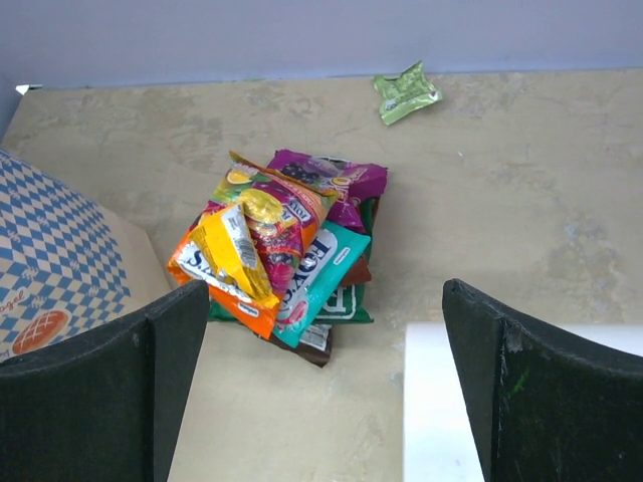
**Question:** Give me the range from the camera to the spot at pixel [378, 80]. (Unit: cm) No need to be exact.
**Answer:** 62 centimeters

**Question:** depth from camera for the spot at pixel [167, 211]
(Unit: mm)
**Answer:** 603 millimeters

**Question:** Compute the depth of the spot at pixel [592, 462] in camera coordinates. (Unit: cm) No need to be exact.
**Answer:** 7 centimeters

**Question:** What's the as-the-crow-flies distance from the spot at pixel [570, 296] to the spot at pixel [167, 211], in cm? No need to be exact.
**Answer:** 56 centimeters

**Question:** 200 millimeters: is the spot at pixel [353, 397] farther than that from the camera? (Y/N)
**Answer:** Y

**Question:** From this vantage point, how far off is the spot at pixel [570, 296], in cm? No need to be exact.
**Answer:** 46 centimeters

